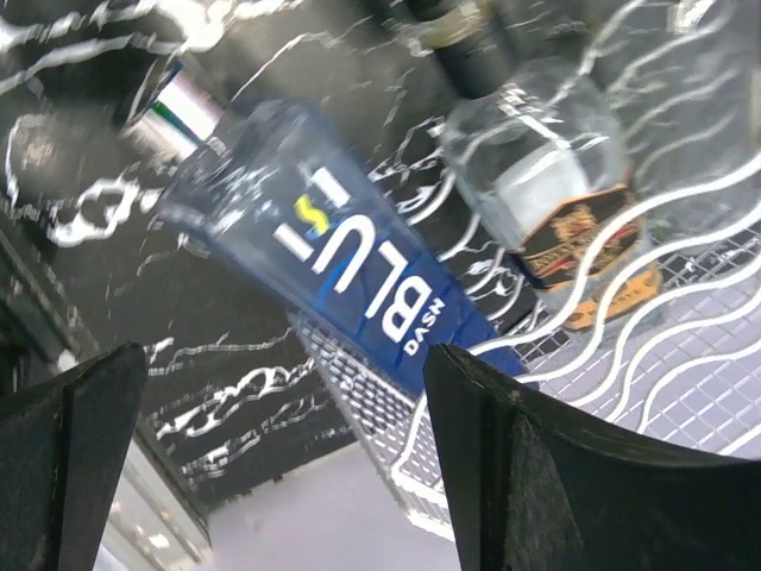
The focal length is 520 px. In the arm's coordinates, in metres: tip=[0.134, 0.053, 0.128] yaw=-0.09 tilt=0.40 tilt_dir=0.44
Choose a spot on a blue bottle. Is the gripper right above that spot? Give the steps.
Blue bottle: pixel (271, 195)
Going straight down, the gripper lands at: (244, 267)
Offset right in the picture ≈ 0.013 m
Offset up in the picture ≈ 0.022 m
Picture right, in the arm's axes = (cos(yaw), sin(yaw)) = (cos(-0.09), sin(-0.09)) = (0.996, -0.090)
Picture up, in the arm's axes = (-sin(yaw), cos(yaw)) = (0.090, 0.996)
Move = offset right × picture right + offset up × picture up = 0.013 × (0.996, -0.090) + 0.022 × (0.090, 0.996) = (0.015, 0.021) m
Goal = tip + move = (0.134, 0.053) + (0.015, 0.021) = (0.149, 0.074) m
Length of the move = √(0.015² + 0.021²) = 0.026 m
Lined up (within 0.02 m)? 0.026 ≥ 0.02, so no
